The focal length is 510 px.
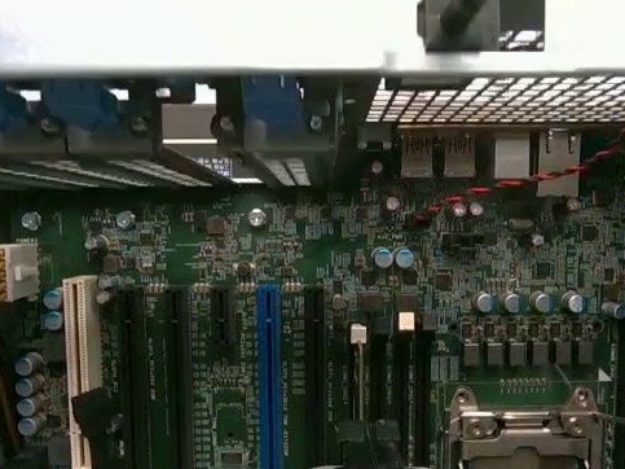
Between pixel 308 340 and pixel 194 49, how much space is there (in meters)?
0.164

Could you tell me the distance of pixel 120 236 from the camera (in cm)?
23.2

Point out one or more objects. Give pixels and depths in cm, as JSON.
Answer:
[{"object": "motherboard", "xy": [312, 272], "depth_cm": 23.0}]

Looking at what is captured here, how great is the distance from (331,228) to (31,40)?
0.161 m

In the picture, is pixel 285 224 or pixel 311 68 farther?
pixel 285 224

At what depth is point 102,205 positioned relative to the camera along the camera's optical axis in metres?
0.232

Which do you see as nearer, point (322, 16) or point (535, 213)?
point (322, 16)

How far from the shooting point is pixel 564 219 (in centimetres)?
22.7

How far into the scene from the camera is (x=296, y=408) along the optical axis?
230 mm

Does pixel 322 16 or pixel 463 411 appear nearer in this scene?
pixel 322 16

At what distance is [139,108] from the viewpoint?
120 millimetres

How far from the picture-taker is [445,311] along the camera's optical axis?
0.749 ft

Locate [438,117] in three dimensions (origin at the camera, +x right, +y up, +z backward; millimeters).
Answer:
(45, 42, -183)

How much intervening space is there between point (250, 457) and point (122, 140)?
0.549 feet

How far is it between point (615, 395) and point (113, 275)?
23.8cm

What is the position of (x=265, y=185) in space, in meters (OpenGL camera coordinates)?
(-0.020, 0.021, -0.223)

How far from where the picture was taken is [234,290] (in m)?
0.230

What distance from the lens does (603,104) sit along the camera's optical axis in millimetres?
162
